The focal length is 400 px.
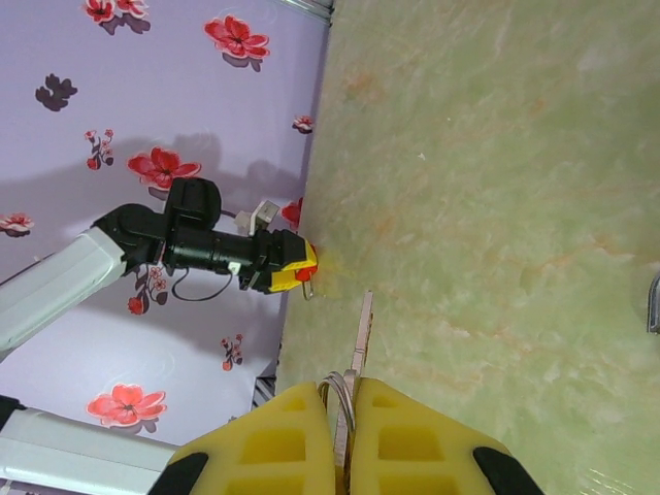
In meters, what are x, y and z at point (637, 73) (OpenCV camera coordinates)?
(0.186, -0.107, 0.243)

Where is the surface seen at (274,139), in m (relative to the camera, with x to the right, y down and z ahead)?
(-0.111, -0.208, 0.769)

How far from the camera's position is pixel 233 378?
0.749 metres

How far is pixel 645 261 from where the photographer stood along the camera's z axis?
0.735 ft

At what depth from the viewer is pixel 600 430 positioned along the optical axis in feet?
0.756

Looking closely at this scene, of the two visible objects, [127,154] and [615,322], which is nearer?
[615,322]

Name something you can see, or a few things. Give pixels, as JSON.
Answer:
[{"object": "wire ring", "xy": [343, 397]}, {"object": "key", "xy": [362, 328]}]

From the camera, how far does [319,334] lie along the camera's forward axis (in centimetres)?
56.5

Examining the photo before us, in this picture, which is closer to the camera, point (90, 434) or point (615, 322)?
point (615, 322)

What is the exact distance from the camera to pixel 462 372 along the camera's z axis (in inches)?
12.89

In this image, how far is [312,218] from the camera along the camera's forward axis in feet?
2.125

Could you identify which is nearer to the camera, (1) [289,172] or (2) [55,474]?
(2) [55,474]

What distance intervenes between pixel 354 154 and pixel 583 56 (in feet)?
1.035

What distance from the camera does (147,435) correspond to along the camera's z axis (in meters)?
0.686

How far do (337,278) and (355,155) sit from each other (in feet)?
0.562

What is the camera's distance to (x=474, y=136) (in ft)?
1.172

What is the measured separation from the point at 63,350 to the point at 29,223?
203mm

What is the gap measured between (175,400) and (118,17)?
2.134ft
